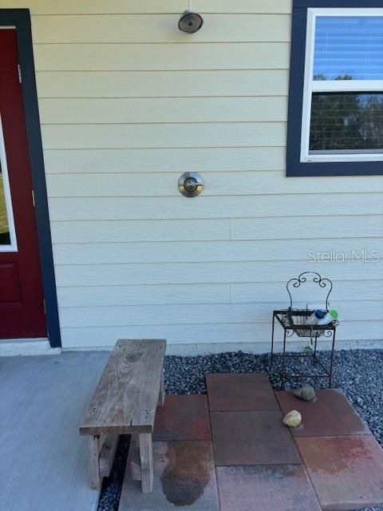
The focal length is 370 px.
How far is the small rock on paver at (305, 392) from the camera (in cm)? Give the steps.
Opposite edges: (293, 393), (315, 393)
Physical span ≈ 13.6 cm
Span in pixels = 315 − 293 = 22 px
Distance from the camera = focal length × physical span / span in pixels = 370 × 13.6 / 22 = 228.7 cm
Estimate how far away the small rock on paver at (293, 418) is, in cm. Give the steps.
Opposite edges: (282, 419), (302, 419)
Physical span ≈ 10.4 cm
Span in pixels = 302 − 282 = 20 px
Distance from the camera = focal length × physical span / span in pixels = 370 × 10.4 / 20 = 192.4 cm
